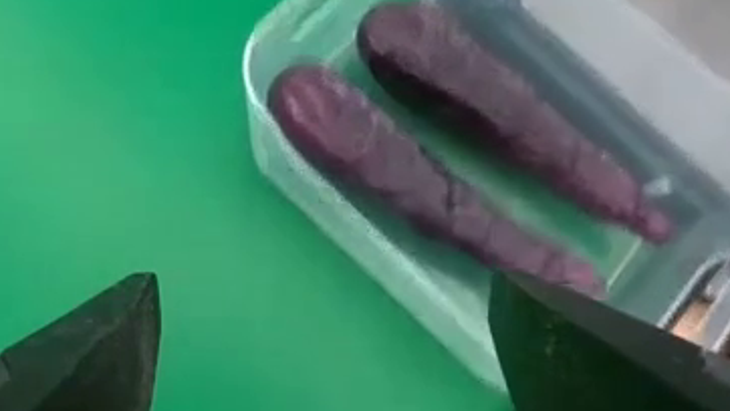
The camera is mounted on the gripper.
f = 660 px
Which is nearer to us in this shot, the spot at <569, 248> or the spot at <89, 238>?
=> the spot at <89, 238>
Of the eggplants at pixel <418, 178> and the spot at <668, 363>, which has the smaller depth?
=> the spot at <668, 363>
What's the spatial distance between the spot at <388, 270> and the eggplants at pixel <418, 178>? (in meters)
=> 0.042 m
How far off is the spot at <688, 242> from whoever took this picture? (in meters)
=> 0.321 m
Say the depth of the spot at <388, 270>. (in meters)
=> 0.286 m
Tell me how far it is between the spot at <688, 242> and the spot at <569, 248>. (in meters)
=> 0.049 m
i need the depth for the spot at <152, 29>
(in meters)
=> 0.314 m
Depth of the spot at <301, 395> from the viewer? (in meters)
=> 0.289 m
